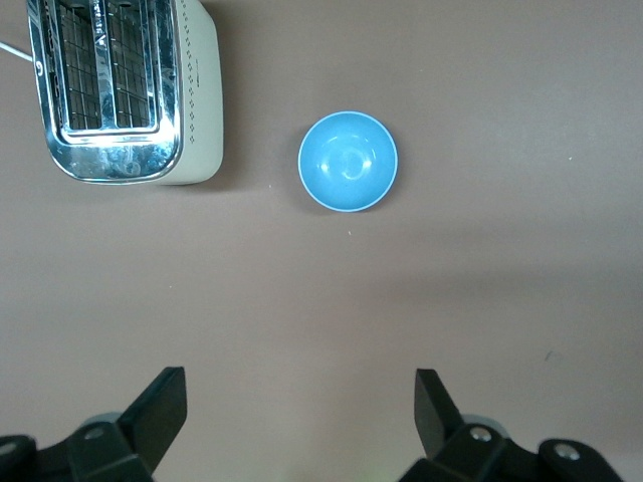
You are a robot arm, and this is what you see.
how far away is pixel (520, 100) from the camera in this shot
Measure in m.
=> 0.559
Depth of pixel (94, 257) from the viewer? Measure in m.
=> 0.609
Determine whether pixel (495, 115) is positioned at a distance of less than 0.26m from the camera.
=> No
which is nearer, pixel (324, 418) or pixel (365, 132)
=> pixel (365, 132)
